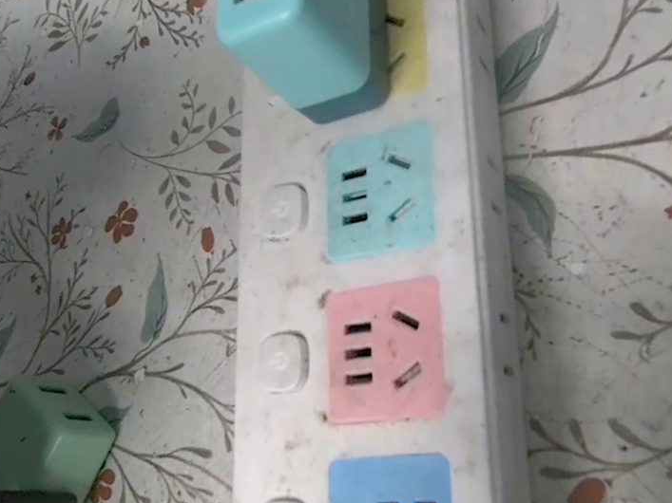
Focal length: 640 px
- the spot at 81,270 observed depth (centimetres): 28.2
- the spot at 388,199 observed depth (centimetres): 17.6
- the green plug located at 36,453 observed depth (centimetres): 23.3
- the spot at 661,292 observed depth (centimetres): 16.1
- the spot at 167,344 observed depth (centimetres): 24.7
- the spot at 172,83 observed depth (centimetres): 28.0
